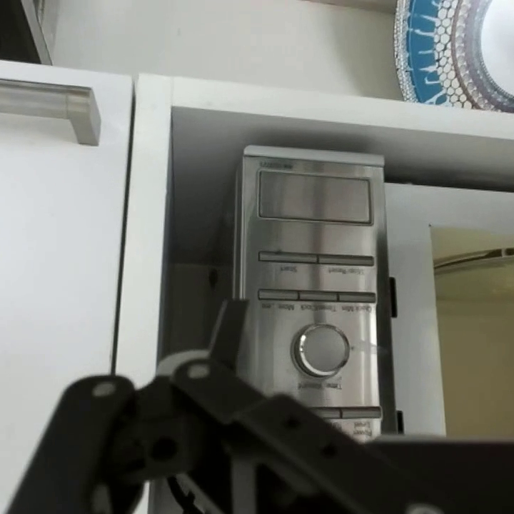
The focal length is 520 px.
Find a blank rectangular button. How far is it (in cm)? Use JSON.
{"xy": [267, 293], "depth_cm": 28.4}
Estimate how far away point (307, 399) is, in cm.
27.6
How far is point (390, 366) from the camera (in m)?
0.290
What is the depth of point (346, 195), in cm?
30.9
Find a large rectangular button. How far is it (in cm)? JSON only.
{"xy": [328, 259], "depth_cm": 29.6}
